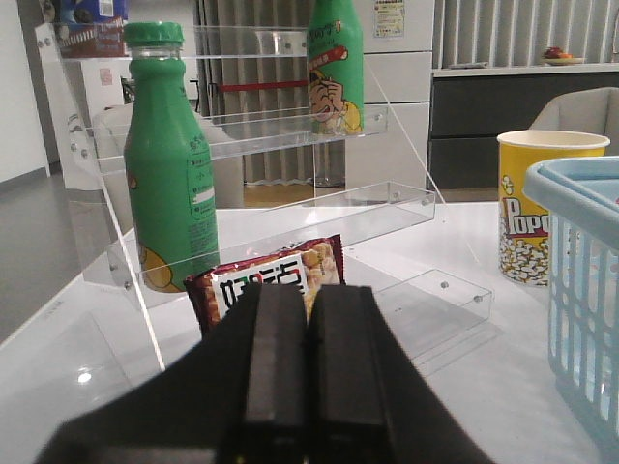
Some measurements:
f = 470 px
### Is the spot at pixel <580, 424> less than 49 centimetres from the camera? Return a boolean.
True

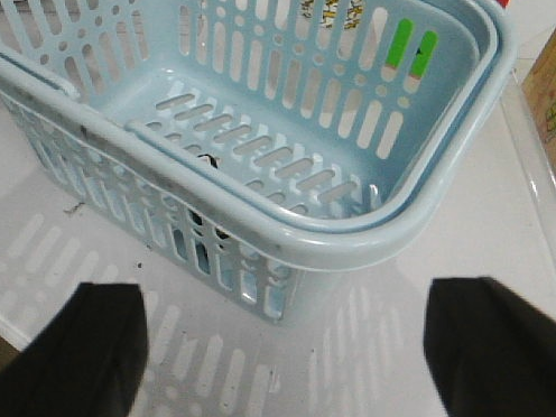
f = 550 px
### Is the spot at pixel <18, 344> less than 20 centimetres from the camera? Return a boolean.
False

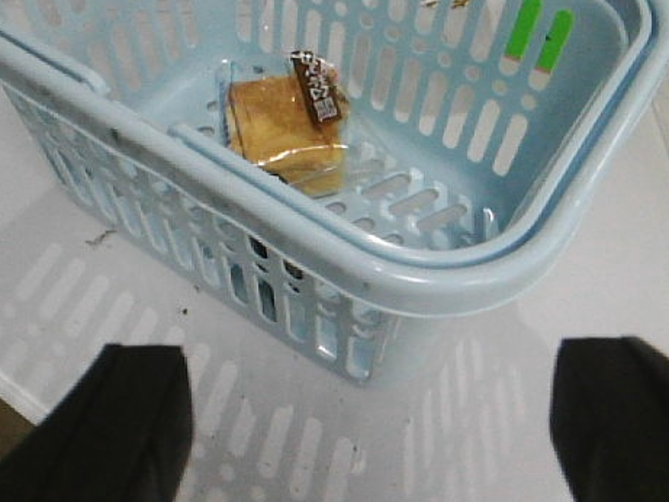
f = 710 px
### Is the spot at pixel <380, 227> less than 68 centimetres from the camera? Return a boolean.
True

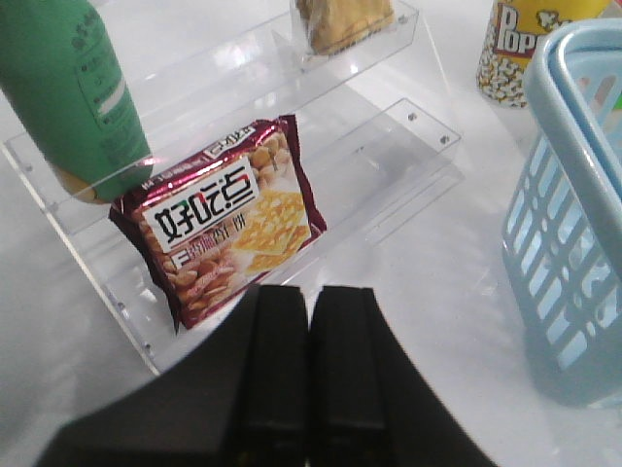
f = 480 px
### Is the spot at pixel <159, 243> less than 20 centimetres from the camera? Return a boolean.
False

